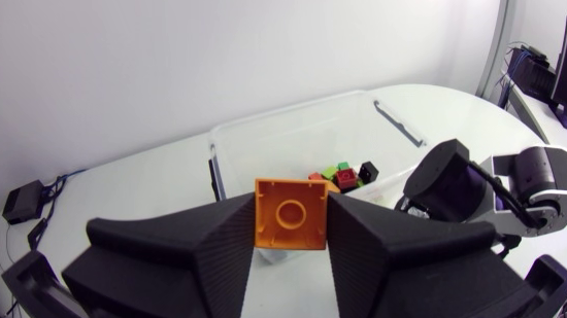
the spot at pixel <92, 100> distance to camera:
427 millimetres
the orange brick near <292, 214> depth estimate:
103 millimetres
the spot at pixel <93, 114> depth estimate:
451 millimetres
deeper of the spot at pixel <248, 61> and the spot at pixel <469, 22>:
the spot at pixel <469, 22>
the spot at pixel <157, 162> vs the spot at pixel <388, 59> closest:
the spot at pixel <157, 162>
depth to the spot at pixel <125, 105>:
479 millimetres
